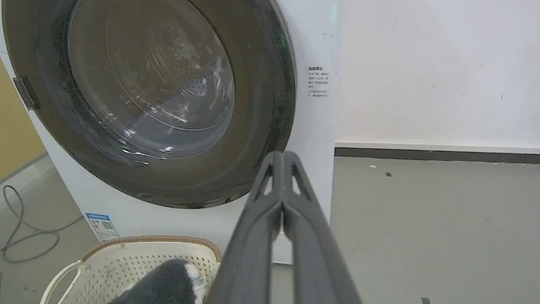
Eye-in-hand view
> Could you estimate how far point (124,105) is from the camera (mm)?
Measured from the camera, point (124,105) is 535 mm away.
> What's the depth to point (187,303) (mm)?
From the viewpoint of this photo, point (187,303) is 510 mm away.
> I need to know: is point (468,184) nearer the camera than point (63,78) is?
no
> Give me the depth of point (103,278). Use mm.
Point (103,278) is at a depth of 591 mm.
